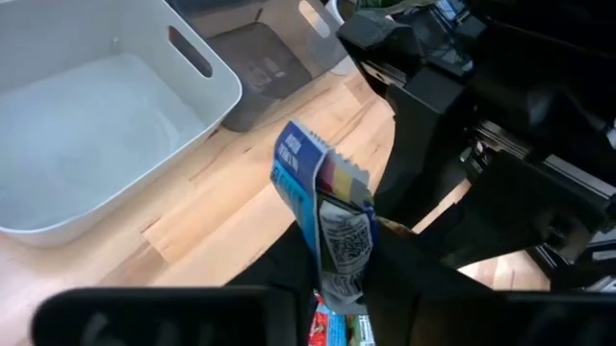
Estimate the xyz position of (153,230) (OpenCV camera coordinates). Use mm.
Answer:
(-136, 47, 268)

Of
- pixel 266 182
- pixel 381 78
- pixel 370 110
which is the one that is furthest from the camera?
pixel 370 110

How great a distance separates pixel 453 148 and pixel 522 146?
24 millimetres

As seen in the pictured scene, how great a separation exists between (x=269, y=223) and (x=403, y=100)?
0.780 feet

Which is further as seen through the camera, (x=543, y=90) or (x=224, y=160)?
(x=224, y=160)

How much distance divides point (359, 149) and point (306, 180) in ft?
1.254

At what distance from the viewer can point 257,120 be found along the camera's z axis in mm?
343

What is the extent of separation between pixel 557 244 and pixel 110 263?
28.1 centimetres

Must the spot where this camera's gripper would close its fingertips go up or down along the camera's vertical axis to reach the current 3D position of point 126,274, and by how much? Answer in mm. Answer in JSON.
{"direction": "down", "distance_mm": 59}

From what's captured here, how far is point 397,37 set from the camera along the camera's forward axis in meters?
0.138

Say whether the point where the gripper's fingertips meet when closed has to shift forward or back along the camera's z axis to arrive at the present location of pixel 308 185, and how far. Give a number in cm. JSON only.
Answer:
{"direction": "back", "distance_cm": 3.1}

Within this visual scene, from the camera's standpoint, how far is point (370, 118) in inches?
19.56

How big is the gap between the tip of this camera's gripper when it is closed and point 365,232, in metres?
0.031

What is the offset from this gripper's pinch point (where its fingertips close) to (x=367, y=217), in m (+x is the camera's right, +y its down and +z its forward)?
(0.004, -0.009, -0.032)

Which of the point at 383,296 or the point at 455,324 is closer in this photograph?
the point at 455,324

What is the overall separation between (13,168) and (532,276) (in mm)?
745

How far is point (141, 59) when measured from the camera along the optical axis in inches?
12.48

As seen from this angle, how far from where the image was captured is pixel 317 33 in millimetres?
423

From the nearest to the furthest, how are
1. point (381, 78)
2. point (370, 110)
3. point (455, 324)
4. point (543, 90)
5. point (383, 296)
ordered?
point (455, 324)
point (383, 296)
point (543, 90)
point (381, 78)
point (370, 110)

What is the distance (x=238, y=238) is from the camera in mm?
305

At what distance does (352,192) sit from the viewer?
7.8cm

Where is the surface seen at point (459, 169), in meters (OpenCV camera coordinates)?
(0.069, -0.003, 0.144)

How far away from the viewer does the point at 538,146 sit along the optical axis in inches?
4.23

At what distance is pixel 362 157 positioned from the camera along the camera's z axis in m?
0.449

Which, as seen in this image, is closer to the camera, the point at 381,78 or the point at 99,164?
the point at 381,78

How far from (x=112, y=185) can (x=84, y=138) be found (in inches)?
1.86

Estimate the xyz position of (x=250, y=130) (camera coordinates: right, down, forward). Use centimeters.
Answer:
(-6.9, -5.3, 36.0)
